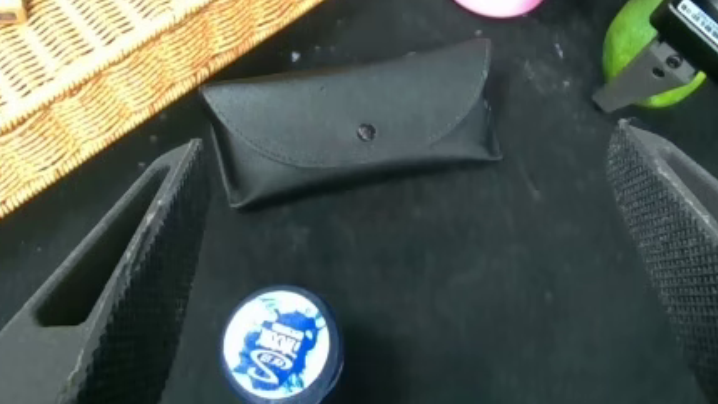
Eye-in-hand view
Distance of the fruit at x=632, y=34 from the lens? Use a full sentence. From the viewpoint of this photo, the fruit at x=632, y=34 is 312 mm away.
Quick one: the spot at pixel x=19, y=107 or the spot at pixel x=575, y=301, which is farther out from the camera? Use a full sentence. Between the spot at pixel x=19, y=107 and the spot at pixel x=575, y=301, the one that lies farther from the camera is the spot at pixel x=575, y=301.
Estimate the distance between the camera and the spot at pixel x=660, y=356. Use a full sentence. In camera coordinates, the spot at pixel x=660, y=356 has a depth of 293 mm.
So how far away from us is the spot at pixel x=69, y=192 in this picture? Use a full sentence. The depth of the spot at pixel x=69, y=192 is 313 mm.
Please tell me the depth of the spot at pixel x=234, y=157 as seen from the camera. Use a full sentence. The spot at pixel x=234, y=157 has a depth from the camera of 303 mm.
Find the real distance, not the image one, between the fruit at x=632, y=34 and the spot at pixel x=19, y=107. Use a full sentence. The vector from the fruit at x=632, y=34 to the spot at pixel x=19, y=107 has a length of 335 mm.
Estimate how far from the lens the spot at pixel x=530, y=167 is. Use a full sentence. The distance from the camera to the spot at pixel x=530, y=167 comes out to 328 mm.
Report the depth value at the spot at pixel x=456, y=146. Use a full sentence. From the viewpoint of this photo, the spot at pixel x=456, y=146 is 313 mm away.
